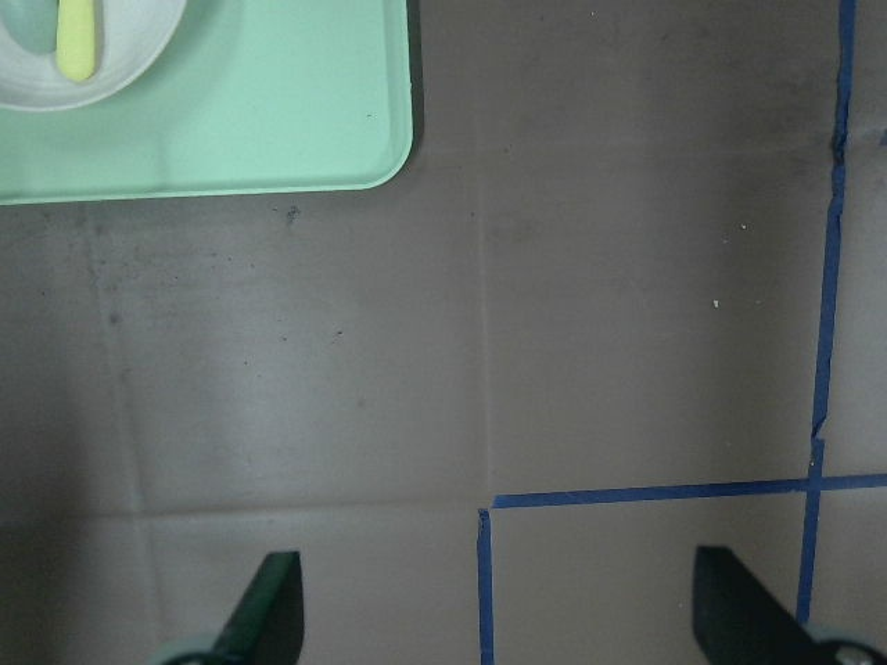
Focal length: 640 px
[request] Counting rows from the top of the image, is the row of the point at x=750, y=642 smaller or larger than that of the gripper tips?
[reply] Larger
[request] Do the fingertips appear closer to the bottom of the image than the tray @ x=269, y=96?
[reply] Yes
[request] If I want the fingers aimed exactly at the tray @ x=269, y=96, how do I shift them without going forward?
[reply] Left by 123 mm; up by 179 mm
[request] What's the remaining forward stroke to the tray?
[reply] ~252 mm
